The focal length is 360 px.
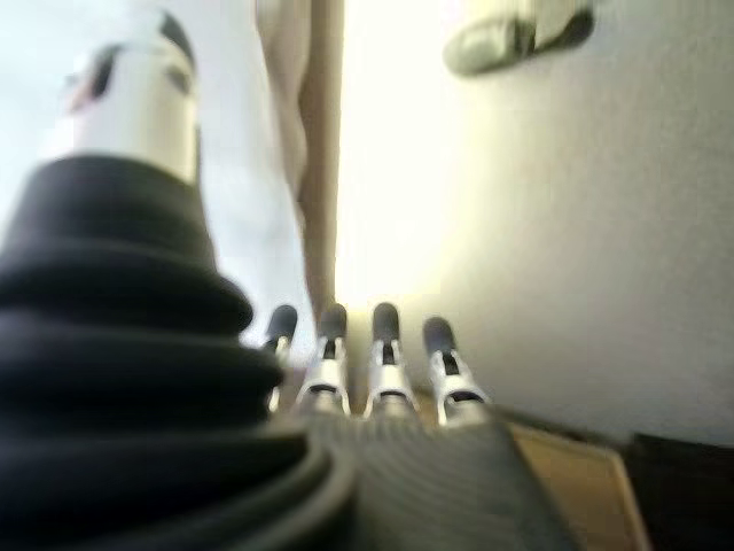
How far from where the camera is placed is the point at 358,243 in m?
0.673

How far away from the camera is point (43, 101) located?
0.297m

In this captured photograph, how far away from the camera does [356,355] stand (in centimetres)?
75.9

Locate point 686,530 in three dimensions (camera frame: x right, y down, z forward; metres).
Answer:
(0.486, 0.408, 0.524)

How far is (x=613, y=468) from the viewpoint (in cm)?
62.6

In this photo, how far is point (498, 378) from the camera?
0.678 metres

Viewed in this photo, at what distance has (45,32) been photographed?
276 mm

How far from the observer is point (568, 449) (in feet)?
2.144

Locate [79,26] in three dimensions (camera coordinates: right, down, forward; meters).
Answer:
(-0.203, -0.167, 0.277)

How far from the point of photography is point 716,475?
0.578 m

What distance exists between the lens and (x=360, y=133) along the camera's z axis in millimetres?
609
